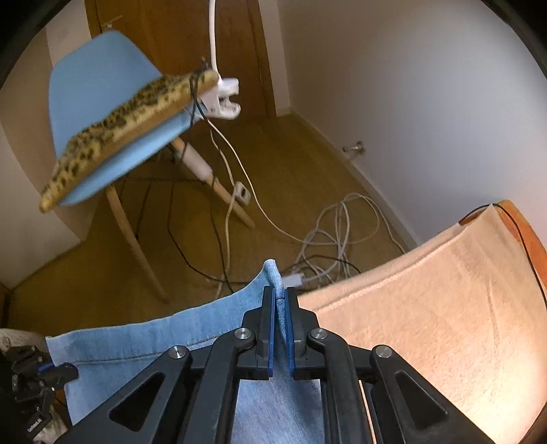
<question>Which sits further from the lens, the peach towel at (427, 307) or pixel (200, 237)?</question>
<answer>Pixel (200, 237).</answer>
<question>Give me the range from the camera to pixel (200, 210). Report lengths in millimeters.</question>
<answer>752 millimeters.</answer>
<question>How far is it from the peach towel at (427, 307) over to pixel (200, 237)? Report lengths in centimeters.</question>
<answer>67.2 centimeters.</answer>
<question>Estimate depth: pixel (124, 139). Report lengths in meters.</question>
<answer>0.229 meters.</answer>
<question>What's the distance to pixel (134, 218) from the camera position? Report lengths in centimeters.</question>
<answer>78.6 centimeters.</answer>
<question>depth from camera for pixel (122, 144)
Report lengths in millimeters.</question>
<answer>230 millimeters.</answer>
